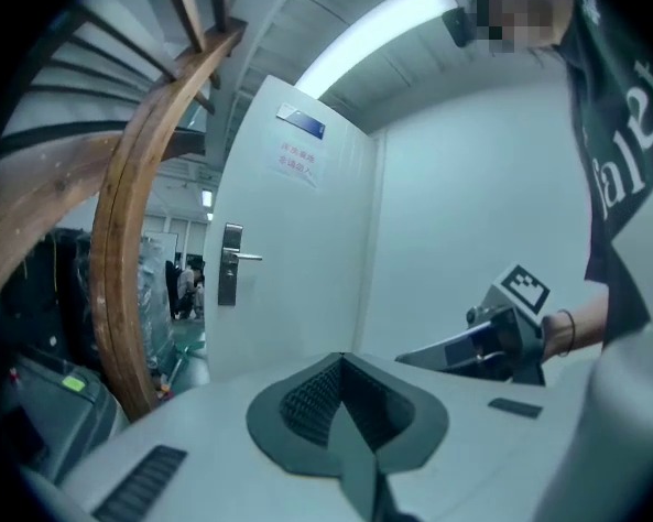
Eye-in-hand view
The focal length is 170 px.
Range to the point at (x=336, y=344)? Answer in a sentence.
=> The image puts the point at (x=336, y=344) at a depth of 1.021 meters.
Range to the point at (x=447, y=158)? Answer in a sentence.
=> The image puts the point at (x=447, y=158) at a depth of 0.728 meters.
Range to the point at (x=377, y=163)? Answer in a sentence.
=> The image puts the point at (x=377, y=163) at a depth of 1.115 meters.
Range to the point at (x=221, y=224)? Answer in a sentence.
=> The image puts the point at (x=221, y=224) at a depth of 0.629 meters.
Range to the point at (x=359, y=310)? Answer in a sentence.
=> The image puts the point at (x=359, y=310) at a depth of 1.109 meters.
